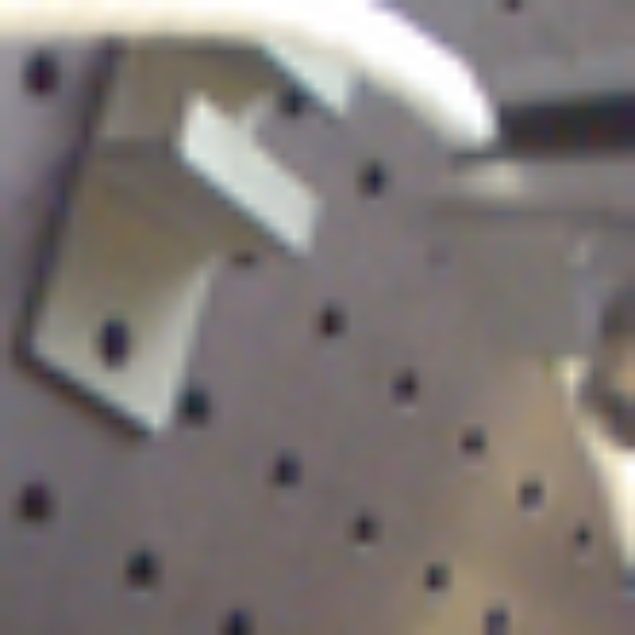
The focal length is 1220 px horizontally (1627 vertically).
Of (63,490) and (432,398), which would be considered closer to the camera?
(63,490)

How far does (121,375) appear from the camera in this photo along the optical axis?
0.21m

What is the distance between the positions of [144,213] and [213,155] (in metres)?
0.03

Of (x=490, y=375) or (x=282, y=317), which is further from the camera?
(x=490, y=375)

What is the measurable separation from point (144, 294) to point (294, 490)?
0.162 feet

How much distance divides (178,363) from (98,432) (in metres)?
0.02

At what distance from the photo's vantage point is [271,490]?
0.24 meters

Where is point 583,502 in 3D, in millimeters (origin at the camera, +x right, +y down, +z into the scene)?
(68, 36, 306)

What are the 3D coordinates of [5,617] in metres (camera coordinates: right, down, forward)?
(-0.053, 0.039, 0.201)

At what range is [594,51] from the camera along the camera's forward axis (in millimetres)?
300

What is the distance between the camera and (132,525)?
21.7cm

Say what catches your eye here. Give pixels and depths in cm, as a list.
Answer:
- fixture (178, 178): 19.5 cm

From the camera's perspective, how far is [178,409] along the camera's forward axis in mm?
237

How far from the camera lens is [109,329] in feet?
0.71

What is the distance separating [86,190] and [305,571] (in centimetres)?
7.9

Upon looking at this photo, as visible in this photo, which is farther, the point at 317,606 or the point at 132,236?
the point at 317,606

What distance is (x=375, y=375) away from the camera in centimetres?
25.5

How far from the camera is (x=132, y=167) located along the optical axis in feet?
0.65
